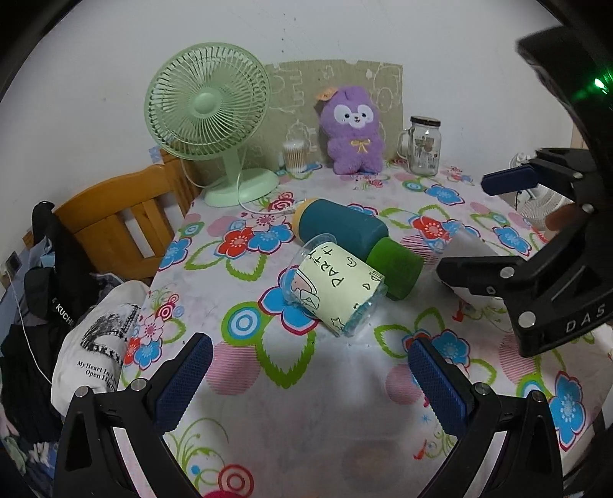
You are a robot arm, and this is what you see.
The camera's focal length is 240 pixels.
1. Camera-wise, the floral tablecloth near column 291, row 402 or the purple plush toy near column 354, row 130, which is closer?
The floral tablecloth.
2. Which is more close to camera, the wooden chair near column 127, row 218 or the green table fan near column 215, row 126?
Going with the green table fan.
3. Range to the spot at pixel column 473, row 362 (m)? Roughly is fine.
The spot at pixel column 473, row 362 sits about 0.17 m away.
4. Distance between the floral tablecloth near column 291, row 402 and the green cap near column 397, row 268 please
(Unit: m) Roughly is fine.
Around 0.15 m.
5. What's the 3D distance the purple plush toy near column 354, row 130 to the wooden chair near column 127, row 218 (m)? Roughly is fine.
Around 0.69 m, point to point.
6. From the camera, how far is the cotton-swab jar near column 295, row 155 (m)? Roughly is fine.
Roughly 0.51 m.
